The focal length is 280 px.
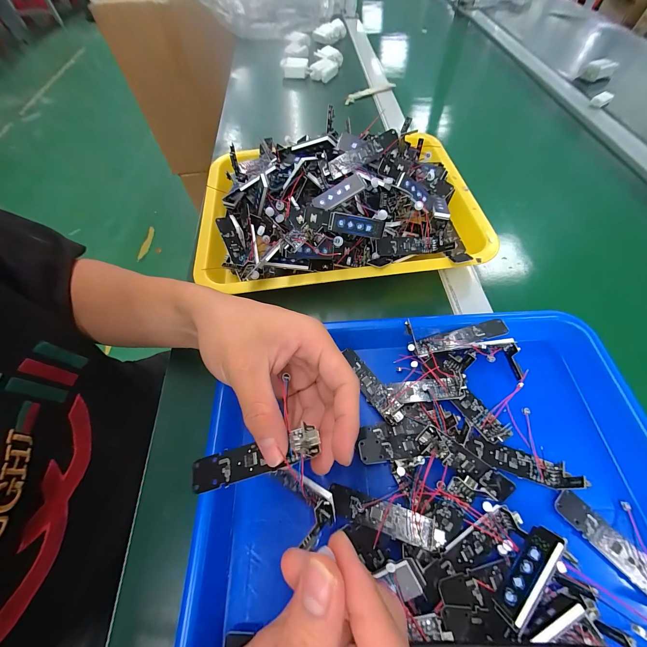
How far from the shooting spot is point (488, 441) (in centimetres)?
22.1

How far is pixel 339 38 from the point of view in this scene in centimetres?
74.7

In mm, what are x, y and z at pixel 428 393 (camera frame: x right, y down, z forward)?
(89, 59, 236)

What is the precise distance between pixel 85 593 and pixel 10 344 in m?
0.324

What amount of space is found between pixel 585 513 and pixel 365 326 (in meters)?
0.205

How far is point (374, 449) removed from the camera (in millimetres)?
216

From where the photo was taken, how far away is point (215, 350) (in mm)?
172

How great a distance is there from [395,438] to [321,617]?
0.455 ft

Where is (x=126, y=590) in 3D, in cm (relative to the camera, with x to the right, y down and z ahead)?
(-13.8, 18.7, 19.7)

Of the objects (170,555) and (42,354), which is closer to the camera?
(170,555)

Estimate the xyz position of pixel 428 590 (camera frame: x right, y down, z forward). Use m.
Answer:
(0.066, 0.169, 0.177)

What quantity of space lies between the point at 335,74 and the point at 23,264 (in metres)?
0.702

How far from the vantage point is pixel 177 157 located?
105.3 cm

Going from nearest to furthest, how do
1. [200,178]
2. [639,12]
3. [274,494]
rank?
[274,494]
[200,178]
[639,12]

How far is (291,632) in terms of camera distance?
0.099 metres

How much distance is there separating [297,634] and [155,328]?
215mm

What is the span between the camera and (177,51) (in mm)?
801

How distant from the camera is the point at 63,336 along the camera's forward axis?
0.825 ft

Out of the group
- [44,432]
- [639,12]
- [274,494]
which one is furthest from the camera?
[639,12]

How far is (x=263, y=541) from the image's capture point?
0.672ft

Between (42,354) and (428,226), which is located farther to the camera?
(428,226)

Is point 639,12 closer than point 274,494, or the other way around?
point 274,494

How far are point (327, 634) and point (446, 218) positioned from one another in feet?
1.100
